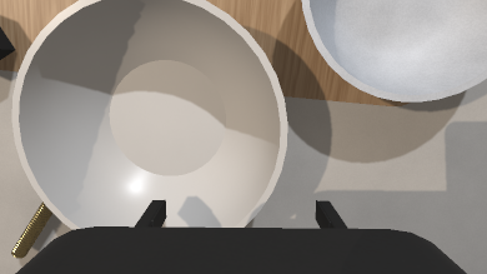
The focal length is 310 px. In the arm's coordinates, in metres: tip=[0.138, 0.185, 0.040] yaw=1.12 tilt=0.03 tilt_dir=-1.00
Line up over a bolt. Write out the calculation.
Bolt: pixel (31, 232)
Going straight down, the gripper lands at: (240, 205)
Offset right in the picture ≈ -0.114 m
Offset up in the picture ≈ -0.024 m
Picture right, in the arm's axes = (cos(yaw), sin(yaw)) = (cos(1.12), sin(1.12)) = (0.436, 0.900)
Picture up, in the arm's axes = (-sin(yaw), cos(yaw)) = (-0.900, 0.436)
Move = offset right * picture right + offset up * picture up = -0.114 * (0.436, 0.900) + (-0.024) * (-0.900, 0.436) = (-0.028, -0.113) m
New position = tip + move = (0.138, 0.185) + (-0.028, -0.113) = (0.110, 0.072) m
Length of the move = sqrt((-0.028)^2 + (-0.113)^2) = 0.116 m
Lined up already (within 0.02 m)? 0.116 >= 0.02, so no
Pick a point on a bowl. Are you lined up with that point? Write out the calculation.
Bowl: pixel (149, 113)
Going straight down, the gripper lands at: (240, 205)
Offset right in the picture ≈ -0.048 m
Offset up in the picture ≈ 0.041 m
Picture right, in the arm's axes = (cos(yaw), sin(yaw)) = (cos(1.12), sin(1.12)) = (0.436, 0.900)
Picture up, in the arm's axes = (-sin(yaw), cos(yaw)) = (-0.900, 0.436)
Move = offset right * picture right + offset up * picture up = -0.048 * (0.436, 0.900) + 0.041 * (-0.900, 0.436) = (-0.058, -0.025) m
New position = tip + move = (0.138, 0.185) + (-0.058, -0.025) = (0.080, 0.160) m
Length of the move = sqrt((-0.058)^2 + (-0.025)^2) = 0.063 m
Lined up (within 0.02 m)? 0.063 >= 0.02, so no
